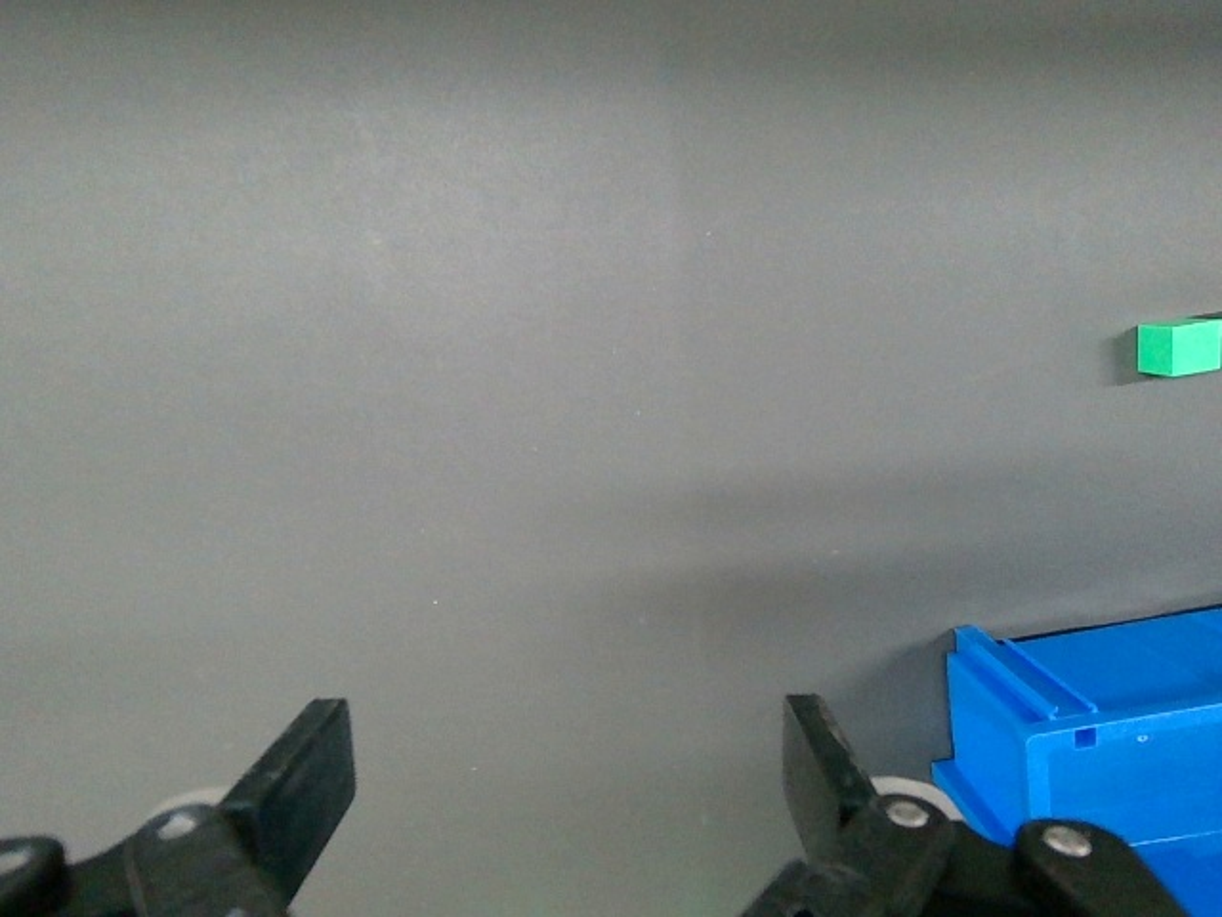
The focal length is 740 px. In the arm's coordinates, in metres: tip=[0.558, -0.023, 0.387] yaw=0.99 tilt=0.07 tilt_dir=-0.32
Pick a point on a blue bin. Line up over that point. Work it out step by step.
Blue bin: pixel (1093, 725)
Where the gripper would land: (593, 466)
Gap right in the picture ≈ 0.300 m
Gap up in the picture ≈ -0.142 m
Picture right, in the arm's axes = (cos(yaw), sin(yaw)) = (cos(0.99), sin(0.99)) = (0.549, 0.836)
Picture up, in the arm's axes = (-sin(yaw), cos(yaw)) = (-0.836, 0.549)
Move = gap right · picture right + gap up · picture up = 0.300 · (0.549, 0.836) + (-0.142) · (-0.836, 0.549) = (0.283, 0.173) m
Target = tip + move = (0.558, -0.023) + (0.283, 0.173) = (0.841, 0.150) m
Length of the move = √(0.283² + 0.173²) = 0.332 m
Already lined up (within 0.02 m)? 0.332 ≥ 0.02, so no
